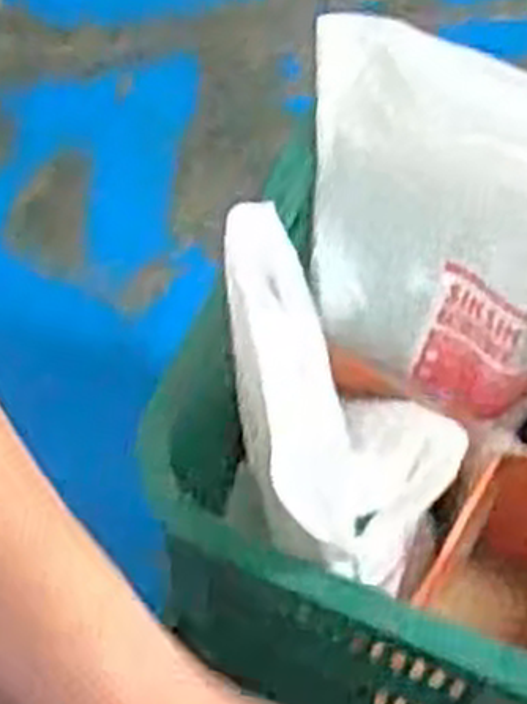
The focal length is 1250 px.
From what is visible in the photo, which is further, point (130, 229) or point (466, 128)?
point (130, 229)

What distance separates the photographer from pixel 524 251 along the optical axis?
0.756m

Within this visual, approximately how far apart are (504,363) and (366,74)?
0.218 meters

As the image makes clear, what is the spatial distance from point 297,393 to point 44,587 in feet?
1.245

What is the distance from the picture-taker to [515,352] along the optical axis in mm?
810

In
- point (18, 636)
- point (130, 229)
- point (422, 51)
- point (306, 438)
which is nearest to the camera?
point (18, 636)

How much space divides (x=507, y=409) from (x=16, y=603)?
2.005 ft

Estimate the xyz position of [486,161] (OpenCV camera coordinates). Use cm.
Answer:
(12.7, -10.9, 71.6)

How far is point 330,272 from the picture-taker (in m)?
0.850

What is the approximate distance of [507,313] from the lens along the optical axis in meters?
0.797

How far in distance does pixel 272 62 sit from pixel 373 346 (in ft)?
2.248

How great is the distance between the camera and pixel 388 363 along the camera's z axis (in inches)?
34.36

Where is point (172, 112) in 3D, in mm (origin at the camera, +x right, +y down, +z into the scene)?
(-108, -287, 1481)

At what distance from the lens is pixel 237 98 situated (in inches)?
57.50

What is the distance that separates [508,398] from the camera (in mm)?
832

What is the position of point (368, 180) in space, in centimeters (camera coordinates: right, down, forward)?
(6.5, -10.7, 77.9)

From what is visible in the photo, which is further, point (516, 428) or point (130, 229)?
point (130, 229)

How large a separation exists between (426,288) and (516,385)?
3.29 inches

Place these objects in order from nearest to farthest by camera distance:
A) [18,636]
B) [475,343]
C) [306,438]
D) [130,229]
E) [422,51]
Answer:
[18,636]
[306,438]
[422,51]
[475,343]
[130,229]

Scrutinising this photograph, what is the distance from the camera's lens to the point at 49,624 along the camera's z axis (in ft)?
0.846

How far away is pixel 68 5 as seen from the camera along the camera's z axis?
1648mm

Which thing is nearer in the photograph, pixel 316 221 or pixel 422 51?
pixel 422 51

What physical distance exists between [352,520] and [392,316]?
267 millimetres
